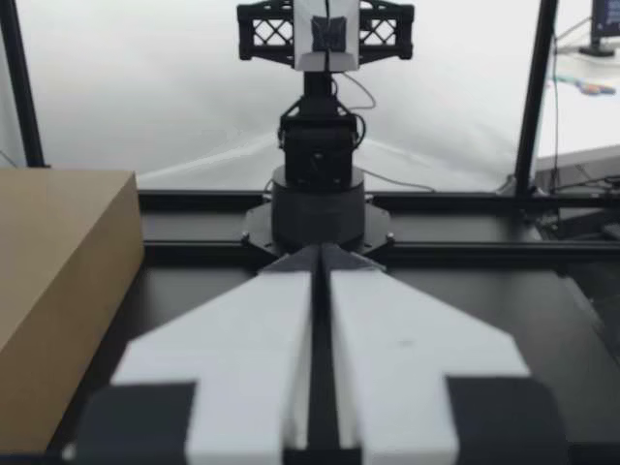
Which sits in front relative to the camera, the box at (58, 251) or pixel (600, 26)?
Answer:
The box at (58, 251)
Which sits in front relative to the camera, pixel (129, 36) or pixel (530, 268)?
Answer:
Pixel (530, 268)
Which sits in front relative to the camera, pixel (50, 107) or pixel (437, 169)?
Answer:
Pixel (50, 107)
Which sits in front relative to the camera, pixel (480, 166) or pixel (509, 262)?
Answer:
Pixel (509, 262)
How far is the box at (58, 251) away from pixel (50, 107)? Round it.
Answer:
Roughly 17 inches
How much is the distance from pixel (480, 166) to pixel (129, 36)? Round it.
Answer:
Roughly 23 inches
